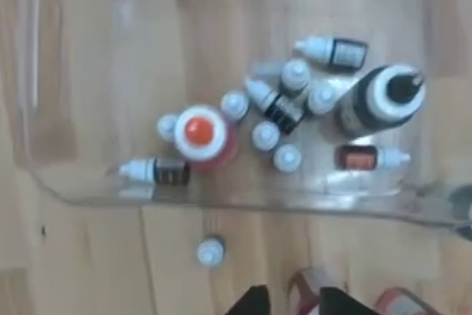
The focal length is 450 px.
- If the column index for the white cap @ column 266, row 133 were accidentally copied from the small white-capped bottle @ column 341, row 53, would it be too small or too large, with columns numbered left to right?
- Too large.
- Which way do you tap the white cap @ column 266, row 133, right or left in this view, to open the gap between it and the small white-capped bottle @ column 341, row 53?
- Left.
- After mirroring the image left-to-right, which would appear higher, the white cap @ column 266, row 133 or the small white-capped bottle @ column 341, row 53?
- The small white-capped bottle.
